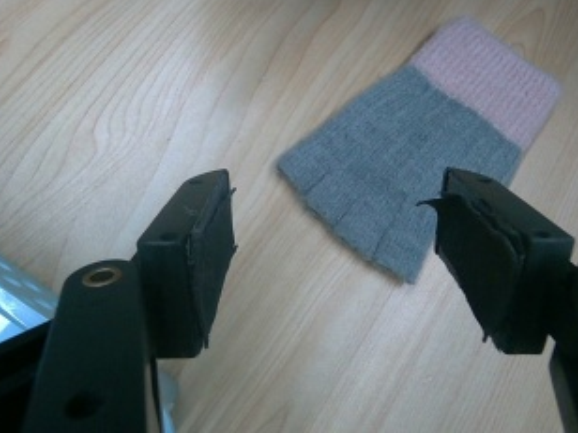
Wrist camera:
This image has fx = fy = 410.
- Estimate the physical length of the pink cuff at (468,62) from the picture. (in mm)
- Roughly 87 millimeters at its longest.
